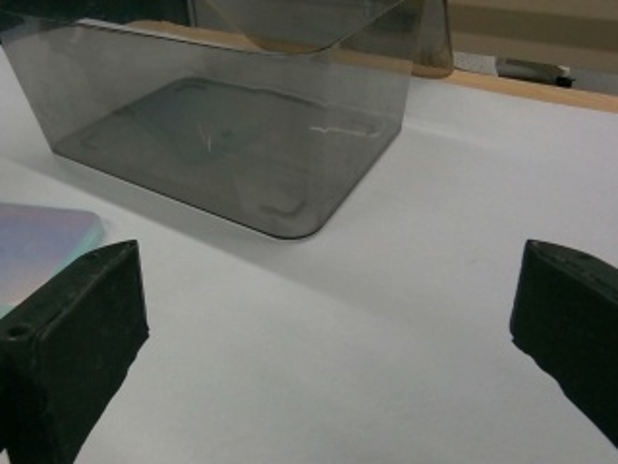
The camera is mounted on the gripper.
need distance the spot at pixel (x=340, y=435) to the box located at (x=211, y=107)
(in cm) 14.7 cm
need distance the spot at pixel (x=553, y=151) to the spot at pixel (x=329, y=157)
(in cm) 18.3 cm
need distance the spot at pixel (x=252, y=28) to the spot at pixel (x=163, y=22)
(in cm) 7.9 cm
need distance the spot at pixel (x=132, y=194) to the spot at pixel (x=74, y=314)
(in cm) 21.1 cm
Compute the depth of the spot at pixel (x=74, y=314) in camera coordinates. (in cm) 6.6 cm
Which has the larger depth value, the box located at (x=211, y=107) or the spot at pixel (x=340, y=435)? the box located at (x=211, y=107)
